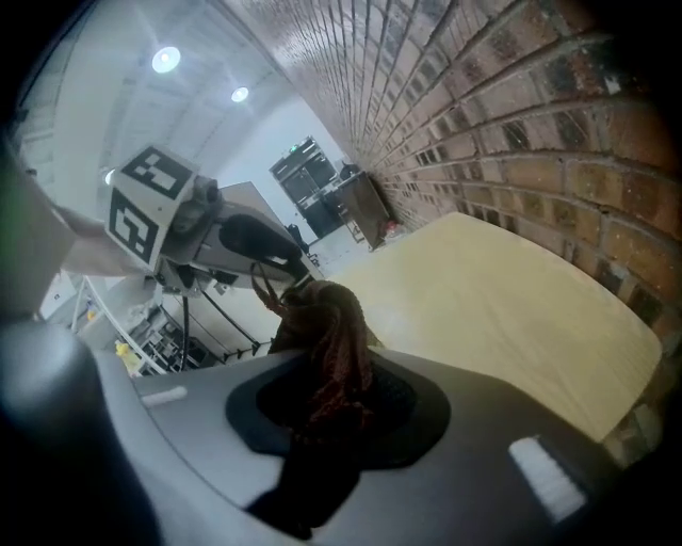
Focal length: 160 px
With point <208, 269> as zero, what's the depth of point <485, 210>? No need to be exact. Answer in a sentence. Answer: Point <485, 210> is 8 in farther back.
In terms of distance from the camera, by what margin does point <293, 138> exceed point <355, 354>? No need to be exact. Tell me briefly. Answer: Roughly 159 in.
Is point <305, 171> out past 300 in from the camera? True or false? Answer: false
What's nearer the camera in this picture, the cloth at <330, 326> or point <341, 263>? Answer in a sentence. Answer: The cloth at <330, 326> sits closer.
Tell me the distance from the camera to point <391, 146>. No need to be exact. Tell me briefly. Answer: Estimated at 27 in.
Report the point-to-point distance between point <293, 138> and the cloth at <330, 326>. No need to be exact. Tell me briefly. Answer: Estimated: 232 in.
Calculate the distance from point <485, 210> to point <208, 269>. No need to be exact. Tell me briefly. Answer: roughly 22 in
